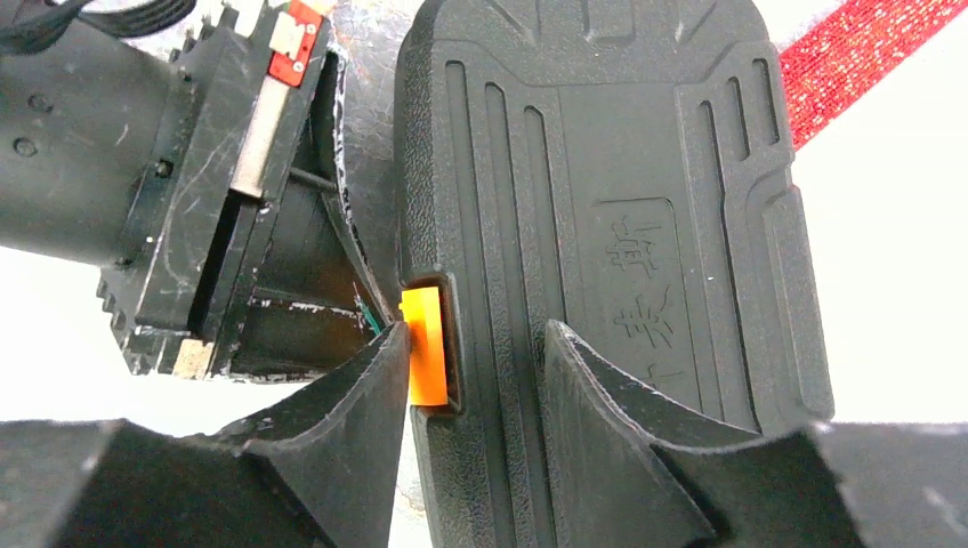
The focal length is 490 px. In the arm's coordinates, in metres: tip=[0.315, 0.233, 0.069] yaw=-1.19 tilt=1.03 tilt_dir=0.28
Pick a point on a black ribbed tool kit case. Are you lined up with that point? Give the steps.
Black ribbed tool kit case: pixel (616, 228)
Spot straight below the gripper: (477, 332)
Error right in the picture ≈ 0.046 m
Error up in the picture ≈ 0.034 m
Picture right, in the arm's axes = (cos(yaw), sin(yaw)) = (cos(-1.19), sin(-1.19)) = (0.372, -0.928)
Picture up, in the arm's axes = (-sin(yaw), cos(yaw)) = (0.928, 0.372)
Move = error right * picture right + error up * picture up = 0.046 * (0.372, -0.928) + 0.034 * (0.928, 0.372) = (0.049, -0.030) m
Target = tip + move = (0.315, 0.233) + (0.049, -0.030) = (0.364, 0.203) m
Length of the move = sqrt(0.049^2 + (-0.030)^2) = 0.057 m
Lined up (within 0.02 m)? 0.057 >= 0.02, so no
